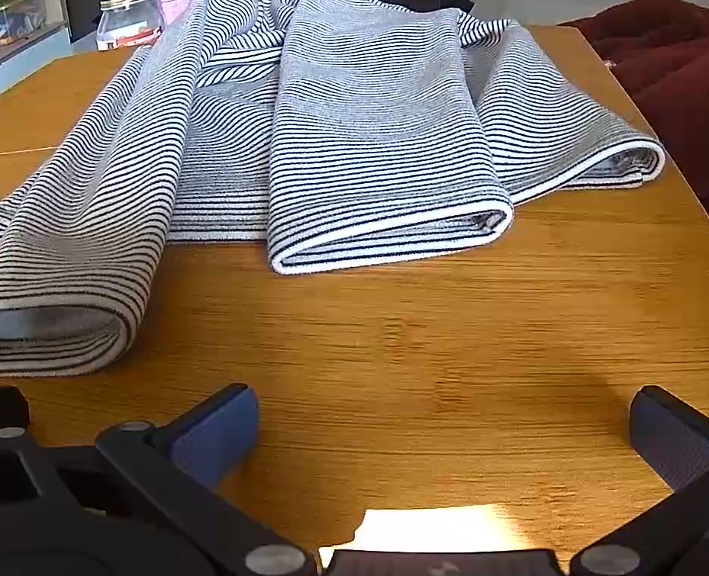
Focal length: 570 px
### Does pixel (677, 48) or pixel (688, 73) sit farther from the camera?
pixel (677, 48)

### Let me know the depth of pixel (170, 170). Give it in centimeters. Leave out the unit.
22.5

### what's the real distance pixel (170, 170) to pixel (688, 73)
Give it in centimeters. Leave out the unit.
35.5

### how far away is pixel (517, 114) from the camera in this shot
Give it in centimeters. Leave out the unit.
26.9

